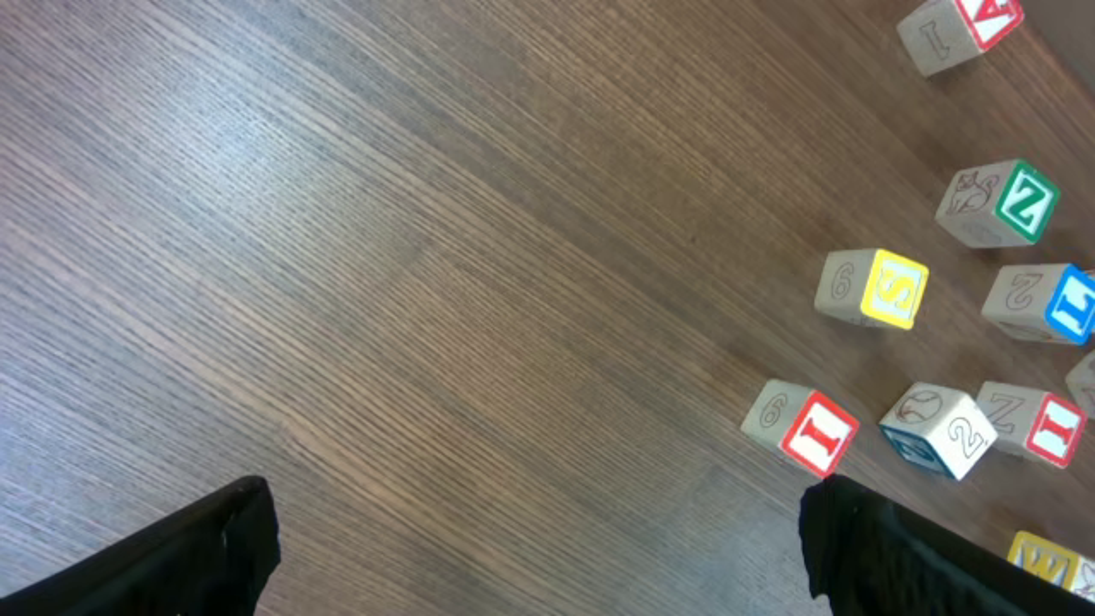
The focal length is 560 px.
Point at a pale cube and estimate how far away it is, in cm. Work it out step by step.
Pixel: (936, 428)
Edge pixels: (911, 461), (968, 396)
Size in the image = √((968 − 911)² + (461 − 396)²) = 86 px
Physical size ≈ 4.2 cm
Depth = focal length × physical size ÷ size in the image = 560 × 4.2 ÷ 86 = 27.3 cm
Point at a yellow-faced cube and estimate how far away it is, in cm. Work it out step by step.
Pixel: (873, 283)
Edge pixels: (859, 323), (884, 250)
Size in the image = √((884 − 859)² + (323 − 250)²) = 77 px
Physical size ≈ 3.3 cm
Depth = focal length × physical size ÷ size in the image = 560 × 3.3 ÷ 77 = 24.0 cm
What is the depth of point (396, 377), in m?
0.227
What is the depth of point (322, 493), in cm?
22.3
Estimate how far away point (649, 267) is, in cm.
24.9
